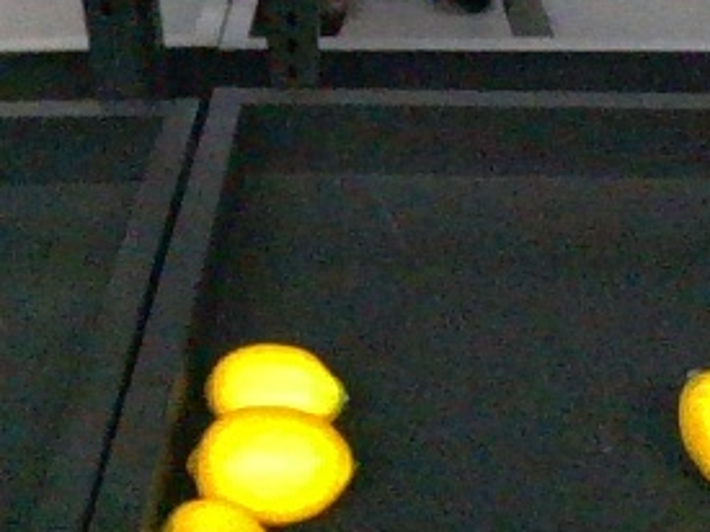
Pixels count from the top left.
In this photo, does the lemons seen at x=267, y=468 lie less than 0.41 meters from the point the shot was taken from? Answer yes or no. No.
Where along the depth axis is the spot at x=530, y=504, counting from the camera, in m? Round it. 0.62
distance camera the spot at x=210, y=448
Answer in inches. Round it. 23
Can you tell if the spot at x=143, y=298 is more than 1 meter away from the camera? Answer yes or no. No.
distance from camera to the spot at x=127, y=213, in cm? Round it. 86
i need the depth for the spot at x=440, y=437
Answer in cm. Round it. 66
